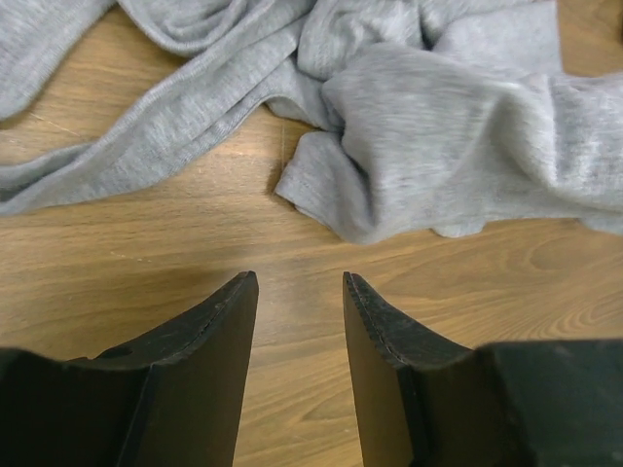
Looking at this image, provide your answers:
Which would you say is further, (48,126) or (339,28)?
(339,28)

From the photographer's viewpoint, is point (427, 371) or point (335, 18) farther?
point (335, 18)

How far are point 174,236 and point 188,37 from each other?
7.8 centimetres

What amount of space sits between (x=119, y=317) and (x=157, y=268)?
0.024 m

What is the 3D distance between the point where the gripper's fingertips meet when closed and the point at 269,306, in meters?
0.045

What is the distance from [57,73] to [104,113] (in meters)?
0.019

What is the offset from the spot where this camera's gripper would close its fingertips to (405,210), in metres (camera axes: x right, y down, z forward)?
(0.044, -0.028, 0.011)

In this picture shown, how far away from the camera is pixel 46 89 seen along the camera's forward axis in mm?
132

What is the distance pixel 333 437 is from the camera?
0.220 m

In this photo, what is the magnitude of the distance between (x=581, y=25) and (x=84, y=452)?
1.329 ft

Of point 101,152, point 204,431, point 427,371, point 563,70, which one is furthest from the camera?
point 563,70

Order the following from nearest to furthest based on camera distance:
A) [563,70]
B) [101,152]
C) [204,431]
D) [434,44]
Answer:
[204,431], [101,152], [434,44], [563,70]

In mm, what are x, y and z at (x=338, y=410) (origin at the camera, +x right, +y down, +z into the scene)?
(14, 99, 220)

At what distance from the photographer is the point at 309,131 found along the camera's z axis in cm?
18.7

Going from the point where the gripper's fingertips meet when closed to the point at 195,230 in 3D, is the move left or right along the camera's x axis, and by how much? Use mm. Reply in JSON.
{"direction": "left", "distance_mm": 46}

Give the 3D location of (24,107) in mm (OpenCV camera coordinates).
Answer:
(-99, -45, 129)

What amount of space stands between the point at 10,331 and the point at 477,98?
18.6cm

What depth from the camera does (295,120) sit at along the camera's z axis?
0.600 feet

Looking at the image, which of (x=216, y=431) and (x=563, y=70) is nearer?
(x=216, y=431)

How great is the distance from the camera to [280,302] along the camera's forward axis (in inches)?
7.52

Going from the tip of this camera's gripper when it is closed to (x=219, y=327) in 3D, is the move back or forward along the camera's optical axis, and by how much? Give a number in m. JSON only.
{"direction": "back", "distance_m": 0.058}

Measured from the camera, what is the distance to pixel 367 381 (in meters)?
0.085

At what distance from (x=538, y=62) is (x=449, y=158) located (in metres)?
0.153

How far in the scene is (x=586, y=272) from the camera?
0.358 m

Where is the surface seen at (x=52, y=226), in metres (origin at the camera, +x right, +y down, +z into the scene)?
(-0.096, -0.005, 0.138)

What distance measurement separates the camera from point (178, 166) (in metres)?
0.154

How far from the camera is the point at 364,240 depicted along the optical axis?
0.575ft
